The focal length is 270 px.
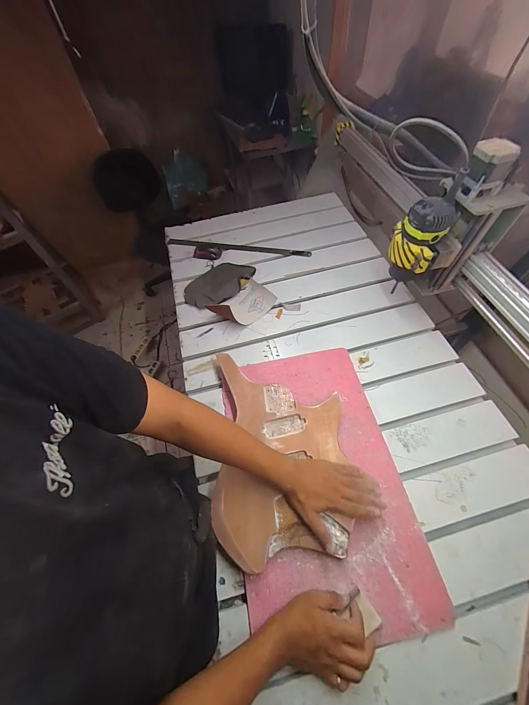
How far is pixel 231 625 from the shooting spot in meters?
0.454

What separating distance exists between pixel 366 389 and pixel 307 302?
1.005 ft

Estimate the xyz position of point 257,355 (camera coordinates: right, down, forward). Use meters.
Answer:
(-0.018, 0.009, 0.722)

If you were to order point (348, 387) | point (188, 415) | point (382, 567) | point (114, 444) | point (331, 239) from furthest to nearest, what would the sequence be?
point (331, 239) → point (348, 387) → point (382, 567) → point (188, 415) → point (114, 444)

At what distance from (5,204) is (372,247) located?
5.856 feet

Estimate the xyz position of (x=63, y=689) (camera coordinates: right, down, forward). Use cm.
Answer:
(-13.5, 22.7, 18.0)

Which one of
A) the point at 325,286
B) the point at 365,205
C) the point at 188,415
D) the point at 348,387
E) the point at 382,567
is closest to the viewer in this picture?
the point at 188,415

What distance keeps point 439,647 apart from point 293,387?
0.493 metres

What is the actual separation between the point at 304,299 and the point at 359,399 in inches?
13.26

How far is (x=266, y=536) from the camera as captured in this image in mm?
470

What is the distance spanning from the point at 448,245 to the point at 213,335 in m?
0.586

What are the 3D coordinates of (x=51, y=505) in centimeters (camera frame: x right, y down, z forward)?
(-16.6, 11.9, 20.9)

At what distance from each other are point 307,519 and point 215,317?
561 millimetres

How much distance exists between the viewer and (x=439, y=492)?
0.532 metres

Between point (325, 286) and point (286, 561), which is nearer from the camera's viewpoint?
point (286, 561)

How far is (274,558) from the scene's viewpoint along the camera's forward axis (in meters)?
0.488

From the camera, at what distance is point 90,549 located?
0.757 ft

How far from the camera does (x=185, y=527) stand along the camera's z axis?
1.289ft

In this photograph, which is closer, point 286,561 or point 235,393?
point 286,561

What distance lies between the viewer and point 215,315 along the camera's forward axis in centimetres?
79.4

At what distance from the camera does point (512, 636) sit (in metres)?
0.419

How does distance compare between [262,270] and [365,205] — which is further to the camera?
[365,205]

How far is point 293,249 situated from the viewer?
0.925 metres
